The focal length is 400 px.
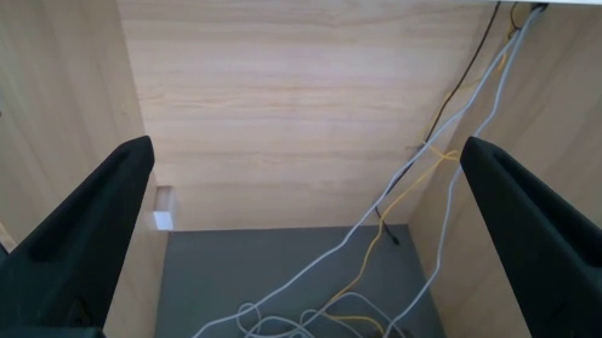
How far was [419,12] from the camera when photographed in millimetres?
727

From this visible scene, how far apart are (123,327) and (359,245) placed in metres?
0.640

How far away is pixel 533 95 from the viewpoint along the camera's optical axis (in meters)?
0.731

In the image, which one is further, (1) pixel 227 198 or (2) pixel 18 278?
(1) pixel 227 198

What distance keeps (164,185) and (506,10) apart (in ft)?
2.561

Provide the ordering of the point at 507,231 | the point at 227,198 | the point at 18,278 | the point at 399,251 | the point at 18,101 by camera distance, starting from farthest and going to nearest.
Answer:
1. the point at 399,251
2. the point at 227,198
3. the point at 18,101
4. the point at 507,231
5. the point at 18,278

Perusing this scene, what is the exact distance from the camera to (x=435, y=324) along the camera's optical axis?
1.029 metres

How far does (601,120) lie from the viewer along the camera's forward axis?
0.615m

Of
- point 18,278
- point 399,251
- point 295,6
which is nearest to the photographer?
point 18,278

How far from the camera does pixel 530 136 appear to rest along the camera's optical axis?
74.0 centimetres

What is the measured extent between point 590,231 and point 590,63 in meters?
0.665

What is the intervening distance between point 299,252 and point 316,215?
0.361 feet

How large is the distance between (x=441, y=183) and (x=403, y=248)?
23.0cm

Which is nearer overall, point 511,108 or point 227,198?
point 511,108

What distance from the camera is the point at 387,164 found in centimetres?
100.1

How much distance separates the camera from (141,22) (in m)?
0.657

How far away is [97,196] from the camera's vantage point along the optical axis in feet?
0.331

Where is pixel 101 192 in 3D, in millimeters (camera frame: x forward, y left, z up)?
(102, 51, -6)

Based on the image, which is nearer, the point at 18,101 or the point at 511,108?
the point at 18,101

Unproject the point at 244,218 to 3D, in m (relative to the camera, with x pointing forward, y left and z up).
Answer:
(1.076, 0.150, -0.136)

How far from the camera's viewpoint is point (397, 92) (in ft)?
2.778

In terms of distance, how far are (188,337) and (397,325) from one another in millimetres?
502

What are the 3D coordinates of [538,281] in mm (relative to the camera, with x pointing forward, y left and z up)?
(101, -57, -27)
